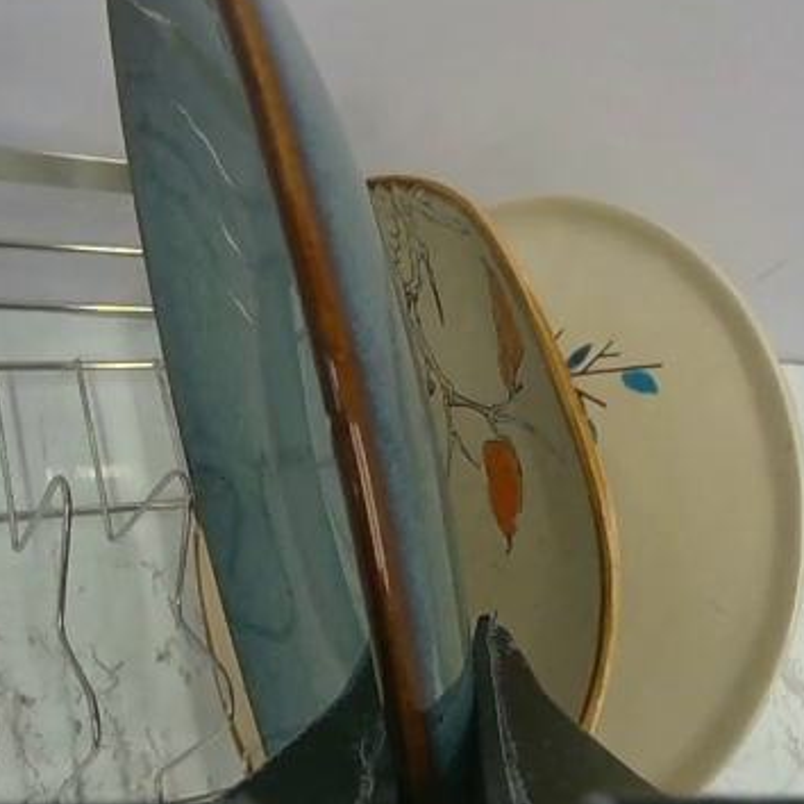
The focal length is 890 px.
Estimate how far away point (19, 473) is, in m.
0.336
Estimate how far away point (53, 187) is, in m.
0.300
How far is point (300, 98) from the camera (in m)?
0.108
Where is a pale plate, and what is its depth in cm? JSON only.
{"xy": [671, 359], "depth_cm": 24.6}
